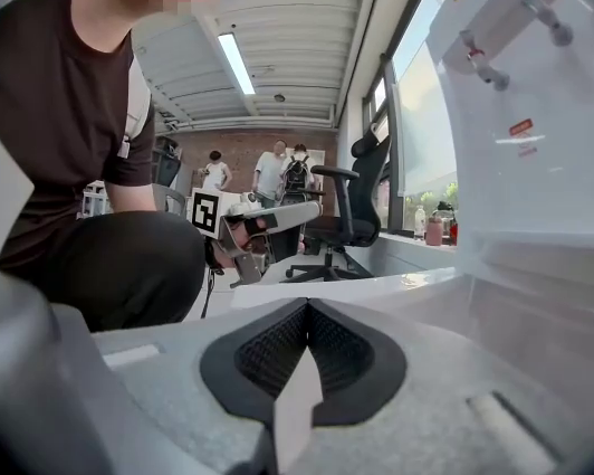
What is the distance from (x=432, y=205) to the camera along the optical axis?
39.45 inches

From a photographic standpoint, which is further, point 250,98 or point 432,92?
point 250,98

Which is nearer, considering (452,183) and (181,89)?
(452,183)

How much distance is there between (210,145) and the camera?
3.55 m

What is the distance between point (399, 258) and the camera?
33.91 inches

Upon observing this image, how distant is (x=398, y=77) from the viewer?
47.50 inches

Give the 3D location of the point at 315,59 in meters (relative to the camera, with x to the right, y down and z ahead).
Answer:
(0.232, -2.774, 1.798)

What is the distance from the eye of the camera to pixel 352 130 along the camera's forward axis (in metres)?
2.34

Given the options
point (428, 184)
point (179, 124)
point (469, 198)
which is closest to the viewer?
point (469, 198)

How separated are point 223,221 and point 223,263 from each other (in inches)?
2.48

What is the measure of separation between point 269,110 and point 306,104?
35.50 inches

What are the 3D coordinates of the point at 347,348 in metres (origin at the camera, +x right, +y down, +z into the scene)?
(0.024, 0.055, 0.075)

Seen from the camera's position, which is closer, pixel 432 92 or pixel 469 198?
pixel 469 198

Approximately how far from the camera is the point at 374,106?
1973 millimetres

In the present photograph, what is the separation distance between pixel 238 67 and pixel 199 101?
64.55 inches

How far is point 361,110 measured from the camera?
2.27 meters

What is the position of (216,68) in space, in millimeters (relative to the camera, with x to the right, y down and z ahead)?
(-1519, -2876, 1971)

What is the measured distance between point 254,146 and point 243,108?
0.97m

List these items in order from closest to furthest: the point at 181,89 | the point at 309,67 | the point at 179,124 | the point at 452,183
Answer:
the point at 452,183, the point at 309,67, the point at 181,89, the point at 179,124

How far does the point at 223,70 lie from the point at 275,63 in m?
0.96

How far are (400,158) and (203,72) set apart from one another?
141.44 inches

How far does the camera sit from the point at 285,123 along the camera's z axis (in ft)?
10.56

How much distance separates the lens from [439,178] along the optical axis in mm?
906
